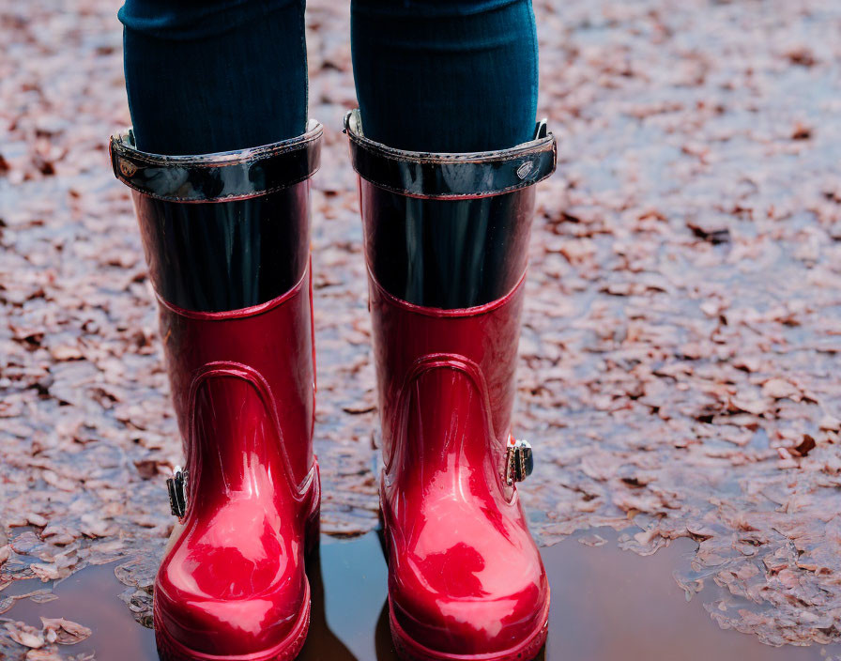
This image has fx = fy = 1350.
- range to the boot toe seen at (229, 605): 86.8 centimeters.
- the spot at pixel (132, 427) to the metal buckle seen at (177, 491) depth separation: 25.9 centimeters.
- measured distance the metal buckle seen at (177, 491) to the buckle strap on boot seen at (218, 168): 24.2 centimeters.
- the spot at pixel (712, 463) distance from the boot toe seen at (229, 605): 46.8 centimeters.
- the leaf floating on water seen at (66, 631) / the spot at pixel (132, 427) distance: 28.0 centimeters.
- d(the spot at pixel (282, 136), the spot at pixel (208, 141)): 5.4 centimeters.
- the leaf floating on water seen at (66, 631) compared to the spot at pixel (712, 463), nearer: The leaf floating on water seen at (66, 631).
